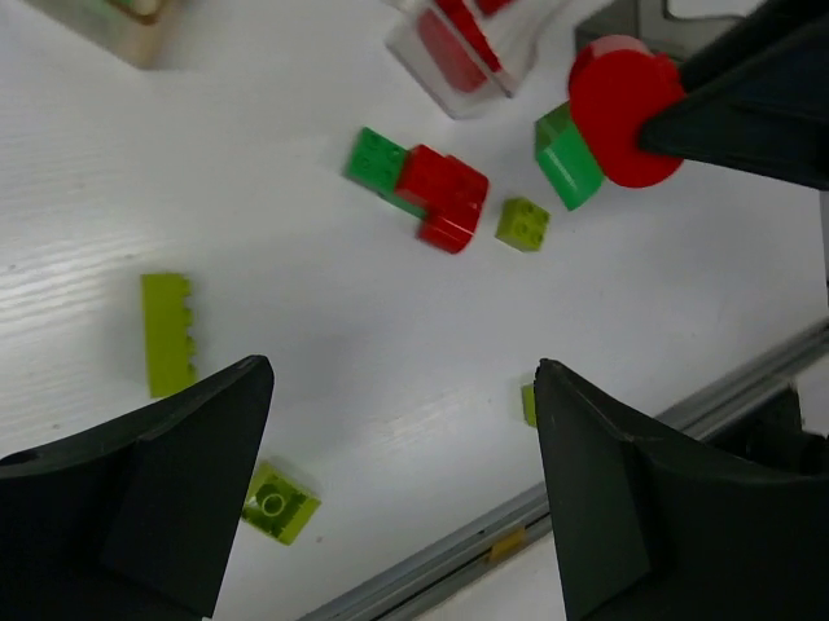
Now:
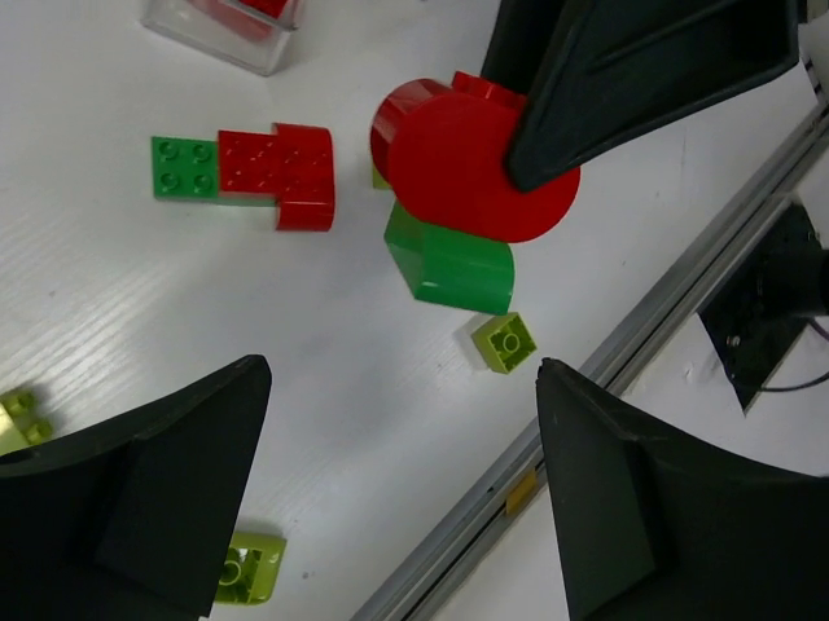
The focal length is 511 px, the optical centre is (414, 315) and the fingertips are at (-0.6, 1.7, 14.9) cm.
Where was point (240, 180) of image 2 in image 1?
[420, 187]
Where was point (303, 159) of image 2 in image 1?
[466, 192]
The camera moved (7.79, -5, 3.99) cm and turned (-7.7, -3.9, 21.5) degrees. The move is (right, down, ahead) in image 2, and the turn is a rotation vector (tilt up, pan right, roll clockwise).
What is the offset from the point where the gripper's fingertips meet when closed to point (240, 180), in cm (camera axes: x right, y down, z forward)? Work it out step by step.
Match in image 1: (420, 187)
Lens distortion: small
With the camera's turn undone = (420, 187) rotated by (7.7, 3.9, -21.5) degrees = (392, 113)
Shift in x = 392 − 240 = 152 px
Pixels from centre = 392 − 414 = -22 px
Depth = (focal length × move right − pixels from centre × move ahead) ÷ shift = (511 × 7.79 − (-22) × 3.99) ÷ 152 = (3980.69 − (-87.78)) ÷ 152 = 4068.47 ÷ 152 = 26.8 cm
Right of the camera = (x − centre x) × depth ÷ focal length = (240 − 414) × 26.8 ÷ 511 = -9.1 cm
Down from the camera = (y − centre y) × depth ÷ focal length = (180 − 315) × 26.8 ÷ 511 = -7.1 cm
From the fingertips = (right, down, depth) − fingertips = (-9.1, -7.1, 26.8) − (-0.6, 1.7, 14.9) = (-8.5, -8.8, 11.9) cm
If I closed now, would that point be between the fingertips? no
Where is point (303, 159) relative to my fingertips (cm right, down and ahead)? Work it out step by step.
Match in image 1: (466, 192)
Lens distortion: small
With the camera's turn undone = (466, 192) rotated by (7.7, 3.9, -21.5) degrees = (439, 99)
Shift in x = 439 − 303 = 136 px
Pixels from centre = 439 − 414 = 25 px
Depth = (focal length × move right − pixels from centre × move ahead) ÷ shift = (511 × 7.79 − 25 × 3.99) ÷ 136 = (3980.69 − 99.75) ÷ 136 = 3880.94 ÷ 136 = 28.5 cm
Right of the camera = (x − centre x) × depth ÷ focal length = (303 − 414) × 28.5 ÷ 511 = -6.2 cm
Down from the camera = (y − centre y) × depth ÷ focal length = (159 − 315) × 28.5 ÷ 511 = -8.7 cm
From the fingertips = (right, down, depth) − fingertips = (-6.2, -8.7, 28.5) − (-0.6, 1.7, 14.9) = (-5.6, -10.4, 13.6) cm
If I closed now, would that point be between the fingertips? no
